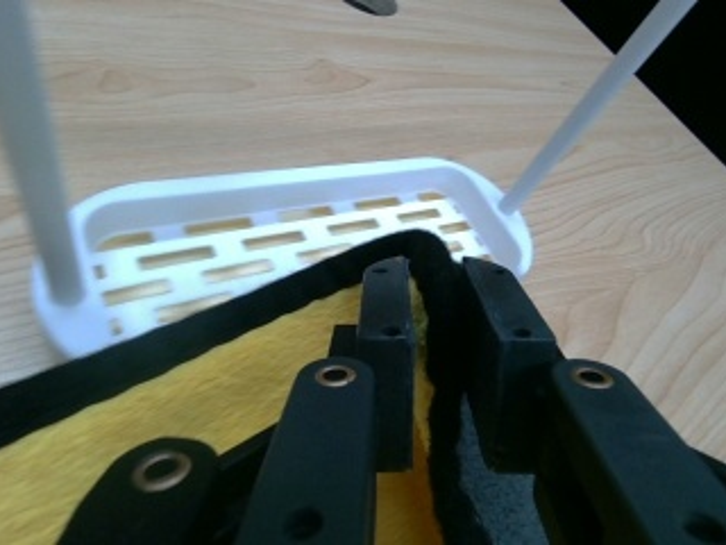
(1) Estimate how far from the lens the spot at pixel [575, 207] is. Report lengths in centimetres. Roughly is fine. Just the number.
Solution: 27
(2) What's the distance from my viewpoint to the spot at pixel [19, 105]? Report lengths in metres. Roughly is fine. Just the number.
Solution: 0.07
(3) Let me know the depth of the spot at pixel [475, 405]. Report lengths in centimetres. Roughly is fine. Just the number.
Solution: 9
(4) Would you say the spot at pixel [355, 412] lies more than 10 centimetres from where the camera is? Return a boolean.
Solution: false
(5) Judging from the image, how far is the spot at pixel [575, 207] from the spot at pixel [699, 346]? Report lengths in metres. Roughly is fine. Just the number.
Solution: 0.09
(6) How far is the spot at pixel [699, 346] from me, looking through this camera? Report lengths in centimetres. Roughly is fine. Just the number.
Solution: 24
